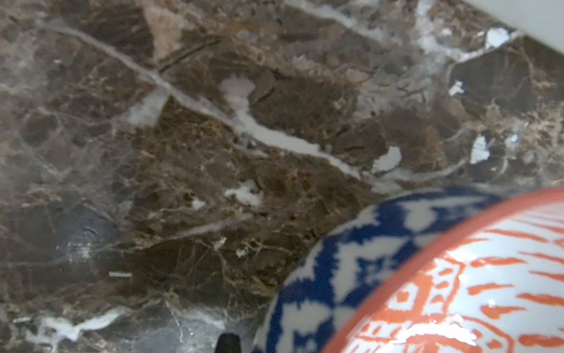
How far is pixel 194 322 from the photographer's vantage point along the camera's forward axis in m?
0.125

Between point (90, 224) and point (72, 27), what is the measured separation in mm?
57

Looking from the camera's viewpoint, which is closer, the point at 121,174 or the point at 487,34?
the point at 121,174

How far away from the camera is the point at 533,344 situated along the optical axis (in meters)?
0.119

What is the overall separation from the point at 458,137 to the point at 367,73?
0.045 metres

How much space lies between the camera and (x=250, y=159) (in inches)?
4.62

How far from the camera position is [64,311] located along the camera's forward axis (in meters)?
0.111

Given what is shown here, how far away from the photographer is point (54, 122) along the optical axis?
9.9cm

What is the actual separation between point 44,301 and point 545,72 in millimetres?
198

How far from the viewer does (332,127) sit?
12.3 cm

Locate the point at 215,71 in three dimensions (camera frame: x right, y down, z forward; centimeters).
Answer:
(-2.2, -3.2, 10.8)

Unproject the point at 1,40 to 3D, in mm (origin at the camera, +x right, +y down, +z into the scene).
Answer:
(-81, -36, 91)

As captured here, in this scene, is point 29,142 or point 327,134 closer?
point 29,142

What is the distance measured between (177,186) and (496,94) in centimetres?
12.3

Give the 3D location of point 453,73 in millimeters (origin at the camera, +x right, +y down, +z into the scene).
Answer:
(62, -36, 131)

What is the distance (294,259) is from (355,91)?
2.39 inches

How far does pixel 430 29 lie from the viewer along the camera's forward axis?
125 millimetres

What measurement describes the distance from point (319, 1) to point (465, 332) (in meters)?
0.112

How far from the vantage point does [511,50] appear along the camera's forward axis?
0.136m

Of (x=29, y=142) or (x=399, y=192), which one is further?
(x=399, y=192)

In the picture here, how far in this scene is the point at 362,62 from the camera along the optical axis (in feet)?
0.397
